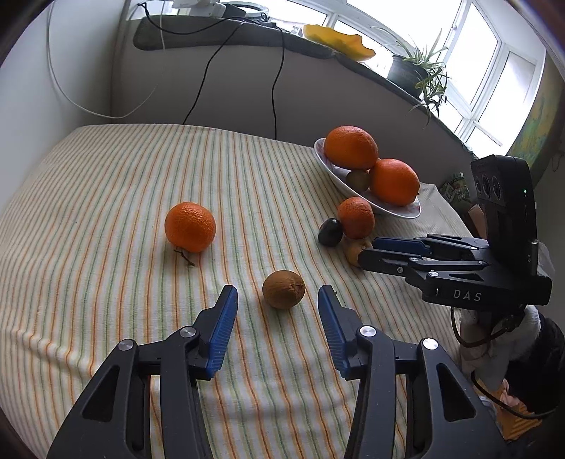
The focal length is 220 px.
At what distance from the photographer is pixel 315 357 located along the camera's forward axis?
0.120 metres

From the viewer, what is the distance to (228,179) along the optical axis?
0.696ft

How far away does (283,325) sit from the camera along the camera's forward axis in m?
0.130

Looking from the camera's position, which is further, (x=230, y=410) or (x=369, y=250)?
(x=369, y=250)

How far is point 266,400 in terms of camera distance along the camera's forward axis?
0.093m

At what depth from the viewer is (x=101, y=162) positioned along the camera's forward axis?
0.560 ft

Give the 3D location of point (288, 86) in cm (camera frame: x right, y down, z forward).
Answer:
(2.1, -32.1, 39.0)

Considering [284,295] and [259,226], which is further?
[259,226]

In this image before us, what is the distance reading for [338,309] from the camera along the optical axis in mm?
89

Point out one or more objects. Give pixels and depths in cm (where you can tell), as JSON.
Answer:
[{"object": "stemmed mandarin", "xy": [190, 227], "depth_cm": 13.0}, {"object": "striped cloth", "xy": [106, 198], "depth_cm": 14.8}, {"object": "loose brown fruit", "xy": [283, 290], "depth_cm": 12.5}, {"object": "small green-brown fruit", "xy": [357, 179], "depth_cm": 25.8}, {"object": "floral plate", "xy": [399, 212]}, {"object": "dark plum-like fruit", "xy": [330, 231], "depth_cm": 18.6}]

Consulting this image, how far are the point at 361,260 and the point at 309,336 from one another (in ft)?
0.253

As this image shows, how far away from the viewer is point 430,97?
0.348 metres

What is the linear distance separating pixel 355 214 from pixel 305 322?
0.101 m

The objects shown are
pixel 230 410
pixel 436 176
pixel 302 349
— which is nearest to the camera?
pixel 230 410

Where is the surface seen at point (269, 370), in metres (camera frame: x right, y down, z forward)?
(-0.005, 0.078, 0.107)

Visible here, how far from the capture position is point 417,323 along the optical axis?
6.34 inches

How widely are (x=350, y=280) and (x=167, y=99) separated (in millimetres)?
473

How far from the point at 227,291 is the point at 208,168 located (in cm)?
15.1
